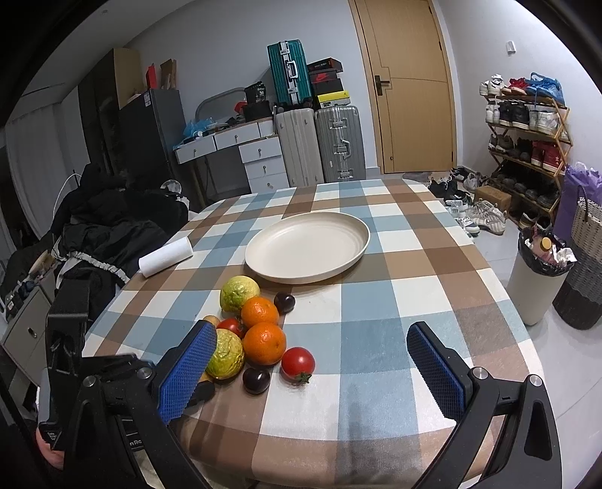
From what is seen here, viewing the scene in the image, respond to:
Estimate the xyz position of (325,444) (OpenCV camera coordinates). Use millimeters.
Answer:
(11, 148, 142)

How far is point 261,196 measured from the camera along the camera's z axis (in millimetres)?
697

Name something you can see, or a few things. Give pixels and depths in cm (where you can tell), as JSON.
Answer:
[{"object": "brown fruit", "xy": [212, 320]}, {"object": "green fruit", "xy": [226, 354], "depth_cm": 18.8}]

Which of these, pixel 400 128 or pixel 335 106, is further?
pixel 400 128

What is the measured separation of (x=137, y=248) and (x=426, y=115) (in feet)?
8.50

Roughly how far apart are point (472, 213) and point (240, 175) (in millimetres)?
2181

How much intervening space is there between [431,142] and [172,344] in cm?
265.6

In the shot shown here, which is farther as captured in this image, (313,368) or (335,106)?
(335,106)

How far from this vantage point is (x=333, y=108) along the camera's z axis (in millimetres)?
1510

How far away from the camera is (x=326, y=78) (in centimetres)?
148.4

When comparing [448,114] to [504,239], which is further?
[448,114]

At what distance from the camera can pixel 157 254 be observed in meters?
0.40

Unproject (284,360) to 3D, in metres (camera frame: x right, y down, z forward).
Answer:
(-0.025, 0.090, 0.193)

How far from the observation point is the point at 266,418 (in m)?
0.17

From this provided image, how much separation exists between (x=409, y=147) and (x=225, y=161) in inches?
77.17

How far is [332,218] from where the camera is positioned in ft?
1.40

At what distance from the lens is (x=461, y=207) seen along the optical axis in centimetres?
109.7

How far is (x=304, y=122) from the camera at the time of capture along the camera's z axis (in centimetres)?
158.0
